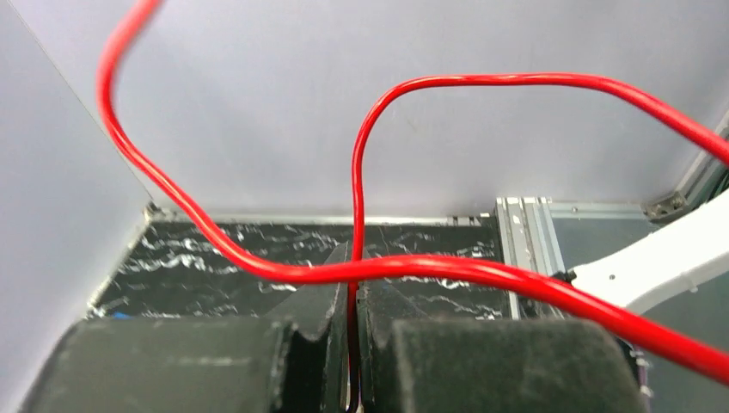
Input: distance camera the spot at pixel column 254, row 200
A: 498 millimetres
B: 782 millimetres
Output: B: 782 millimetres
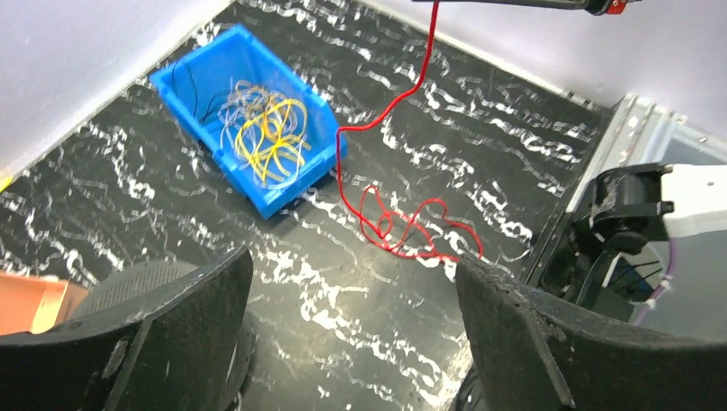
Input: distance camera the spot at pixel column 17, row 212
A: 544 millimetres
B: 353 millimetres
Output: A: 544 millimetres
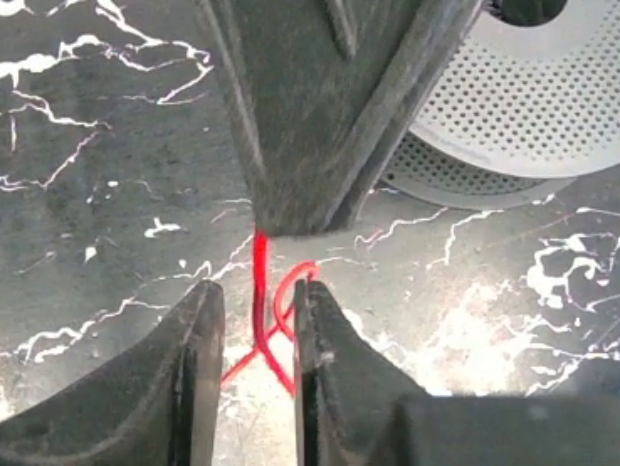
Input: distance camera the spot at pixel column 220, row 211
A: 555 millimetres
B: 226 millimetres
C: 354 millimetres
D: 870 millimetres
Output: C: 354 millimetres
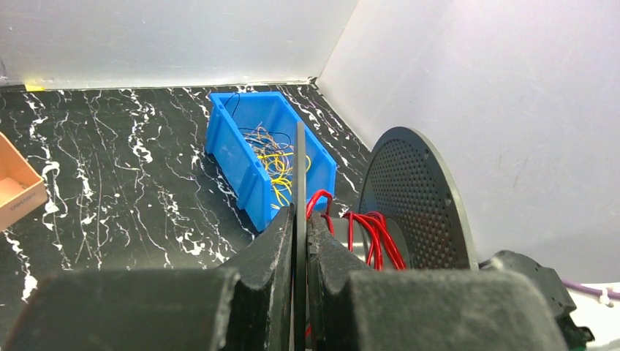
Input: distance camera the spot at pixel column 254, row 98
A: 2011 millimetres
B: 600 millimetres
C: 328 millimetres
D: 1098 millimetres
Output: B: 600 millimetres
